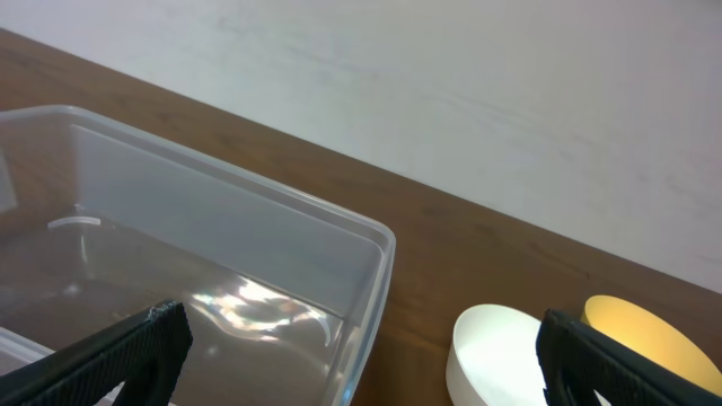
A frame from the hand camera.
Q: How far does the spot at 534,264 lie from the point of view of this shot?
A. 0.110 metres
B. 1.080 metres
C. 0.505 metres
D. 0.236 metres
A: C
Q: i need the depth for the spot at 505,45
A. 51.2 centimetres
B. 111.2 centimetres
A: A
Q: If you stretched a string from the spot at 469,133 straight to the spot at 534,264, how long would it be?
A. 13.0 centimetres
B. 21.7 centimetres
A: B
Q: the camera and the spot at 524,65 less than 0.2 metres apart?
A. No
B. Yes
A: A
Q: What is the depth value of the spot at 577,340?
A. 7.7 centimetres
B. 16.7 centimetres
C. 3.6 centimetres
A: A
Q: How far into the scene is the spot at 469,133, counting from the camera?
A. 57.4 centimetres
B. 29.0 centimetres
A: A
